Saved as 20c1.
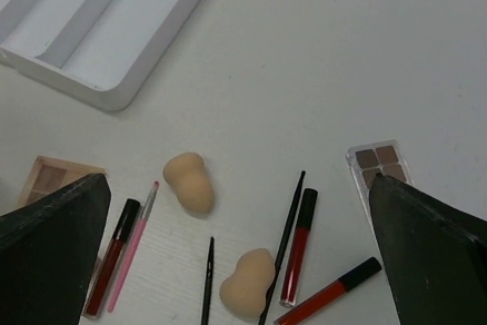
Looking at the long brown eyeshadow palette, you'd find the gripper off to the left in this shot.
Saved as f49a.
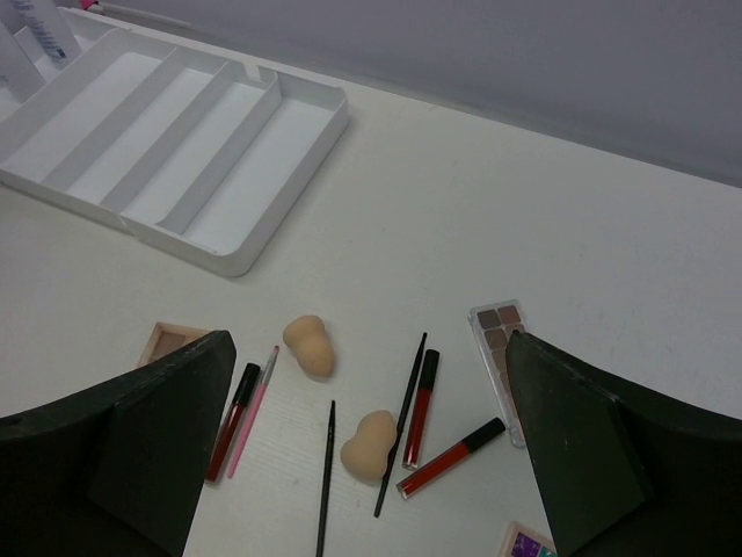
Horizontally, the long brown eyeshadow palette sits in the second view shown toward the right.
